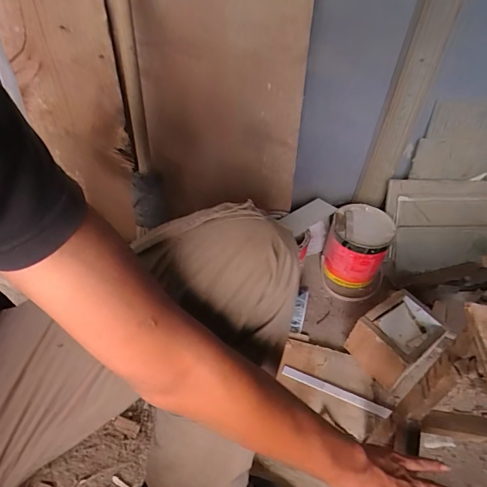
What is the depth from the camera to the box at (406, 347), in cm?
77.8
